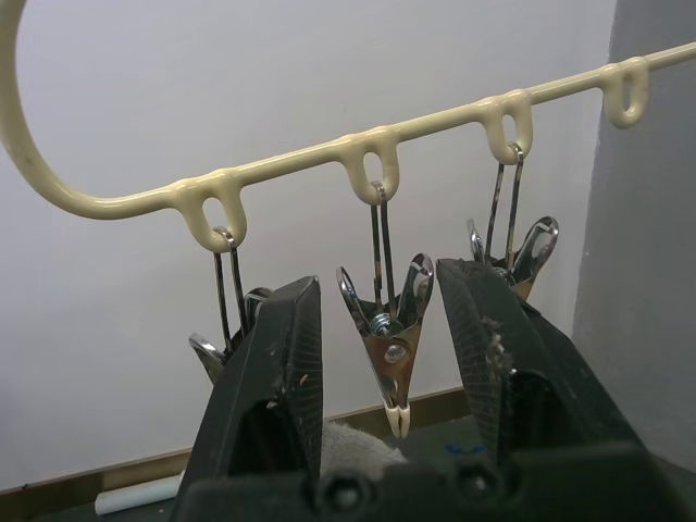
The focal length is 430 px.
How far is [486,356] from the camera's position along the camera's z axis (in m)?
0.070

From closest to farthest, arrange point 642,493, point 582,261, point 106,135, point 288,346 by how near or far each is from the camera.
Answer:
point 642,493 → point 288,346 → point 106,135 → point 582,261

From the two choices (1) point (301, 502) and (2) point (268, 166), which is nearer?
(1) point (301, 502)

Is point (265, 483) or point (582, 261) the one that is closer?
point (265, 483)

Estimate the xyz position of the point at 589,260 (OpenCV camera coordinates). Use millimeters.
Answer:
(454, 3, 808)

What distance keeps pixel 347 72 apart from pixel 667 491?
0.657 meters

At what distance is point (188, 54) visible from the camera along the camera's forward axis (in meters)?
0.583

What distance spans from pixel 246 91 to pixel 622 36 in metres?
0.597

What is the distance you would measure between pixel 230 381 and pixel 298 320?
0.018m

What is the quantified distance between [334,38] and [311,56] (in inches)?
1.60

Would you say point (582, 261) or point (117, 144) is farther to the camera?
point (582, 261)

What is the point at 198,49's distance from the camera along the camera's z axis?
0.583 meters

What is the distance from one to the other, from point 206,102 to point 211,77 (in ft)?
0.114

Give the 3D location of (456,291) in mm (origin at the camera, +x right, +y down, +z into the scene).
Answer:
(22, 7, 89)

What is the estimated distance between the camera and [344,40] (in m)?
0.616

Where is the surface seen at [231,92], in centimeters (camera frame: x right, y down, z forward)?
(-16.8, -23.6, 61.1)

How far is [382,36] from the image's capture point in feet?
2.048

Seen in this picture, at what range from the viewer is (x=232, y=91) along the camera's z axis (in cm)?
61.1

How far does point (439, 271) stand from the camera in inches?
4.37

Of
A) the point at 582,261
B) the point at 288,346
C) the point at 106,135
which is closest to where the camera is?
the point at 288,346

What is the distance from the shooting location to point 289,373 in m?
0.070

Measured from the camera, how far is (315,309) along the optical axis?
10.0 cm

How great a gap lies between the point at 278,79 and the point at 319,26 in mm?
92
